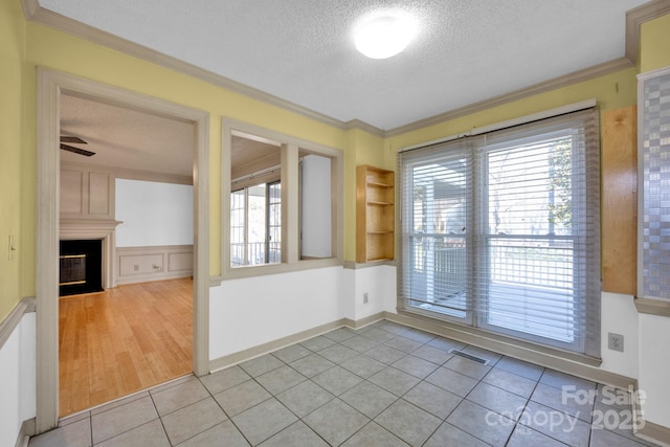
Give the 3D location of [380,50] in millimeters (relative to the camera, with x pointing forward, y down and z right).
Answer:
(1895, -1176, 310)

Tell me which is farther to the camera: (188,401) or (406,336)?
(406,336)

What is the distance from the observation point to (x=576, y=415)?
1.90 meters

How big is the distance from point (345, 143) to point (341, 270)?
65.1 inches

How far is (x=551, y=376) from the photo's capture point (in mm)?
2377

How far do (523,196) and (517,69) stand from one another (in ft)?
3.65

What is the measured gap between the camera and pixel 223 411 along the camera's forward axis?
193cm

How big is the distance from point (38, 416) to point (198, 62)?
2629mm

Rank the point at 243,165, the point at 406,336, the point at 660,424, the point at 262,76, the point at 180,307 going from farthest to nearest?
the point at 243,165, the point at 180,307, the point at 406,336, the point at 262,76, the point at 660,424

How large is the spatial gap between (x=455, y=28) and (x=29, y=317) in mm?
3235

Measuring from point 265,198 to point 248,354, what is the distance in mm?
3520

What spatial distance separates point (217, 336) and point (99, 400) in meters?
0.87

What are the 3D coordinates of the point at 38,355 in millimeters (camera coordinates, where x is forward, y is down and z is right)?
(1714, 812, -1827)

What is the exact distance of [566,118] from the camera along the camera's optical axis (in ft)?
7.89

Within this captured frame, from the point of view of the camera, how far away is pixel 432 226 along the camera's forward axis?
3369 millimetres

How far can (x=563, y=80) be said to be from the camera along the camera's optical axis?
2.44m

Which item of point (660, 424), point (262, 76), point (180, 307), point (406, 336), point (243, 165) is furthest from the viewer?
point (243, 165)

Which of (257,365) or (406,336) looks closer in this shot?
(257,365)

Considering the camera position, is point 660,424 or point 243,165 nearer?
point 660,424

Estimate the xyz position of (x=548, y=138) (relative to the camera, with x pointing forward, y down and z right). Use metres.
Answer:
(2.53, -0.77, 1.94)

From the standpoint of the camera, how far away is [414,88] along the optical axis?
8.75 ft

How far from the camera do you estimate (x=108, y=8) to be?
1.68 m

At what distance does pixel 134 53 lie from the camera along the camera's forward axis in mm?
2043
